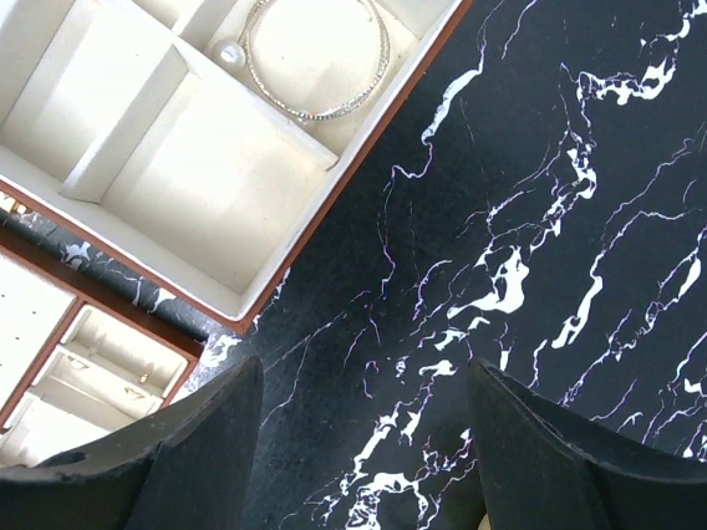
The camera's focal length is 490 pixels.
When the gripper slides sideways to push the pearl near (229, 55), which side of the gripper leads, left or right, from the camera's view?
left
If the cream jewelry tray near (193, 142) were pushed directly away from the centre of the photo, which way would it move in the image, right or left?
left
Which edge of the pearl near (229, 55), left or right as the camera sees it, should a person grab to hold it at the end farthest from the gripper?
left
